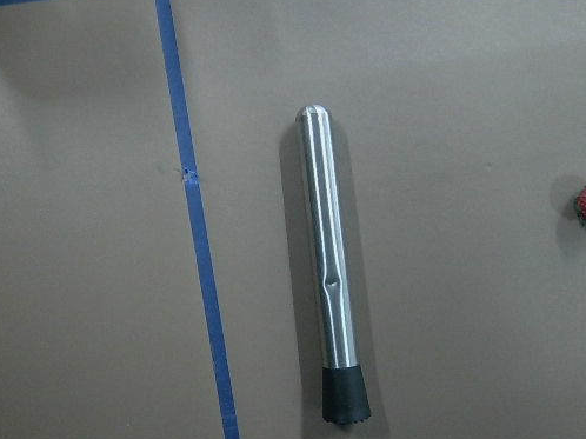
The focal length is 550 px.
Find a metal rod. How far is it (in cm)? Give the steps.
Location: (330, 274)
Edge pixels: (318, 104), (347, 426)
Span in pixels = √((347 − 318)² + (426 − 104)²) = 323 px
Actual span ≈ 20.8 cm
Depth = focal length × actual span / span in pixels = 550 × 20.8 / 323 = 35.4 cm
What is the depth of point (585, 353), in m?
0.388
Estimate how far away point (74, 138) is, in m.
0.363
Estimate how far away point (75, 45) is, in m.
0.362
